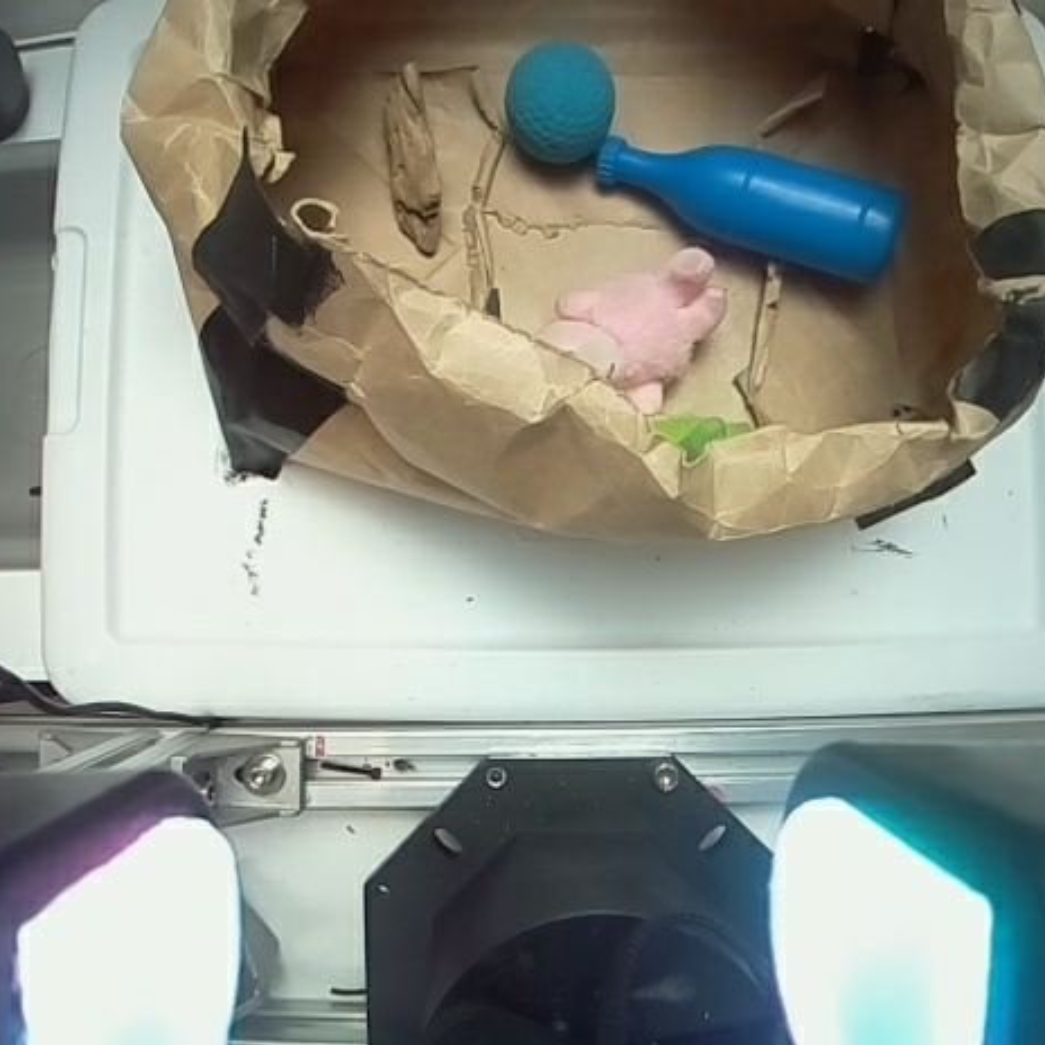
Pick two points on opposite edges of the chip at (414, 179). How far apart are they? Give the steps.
True size ≈ 6.0 cm
Edges: (400, 78), (424, 250)
Size in pixels = √((424 - 400)² + (250 - 78)²) = 174 px
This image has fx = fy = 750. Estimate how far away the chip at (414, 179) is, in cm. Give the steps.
Depth = focal length × true size / size in pixels = 750 × 6.0 / 174 = 25.9 cm
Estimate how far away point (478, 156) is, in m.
0.28
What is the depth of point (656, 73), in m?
0.28
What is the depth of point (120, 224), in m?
0.28
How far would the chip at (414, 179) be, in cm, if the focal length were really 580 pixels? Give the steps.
Depth = focal length × true size / size in pixels = 580 × 6.0 / 174 = 20.0 cm
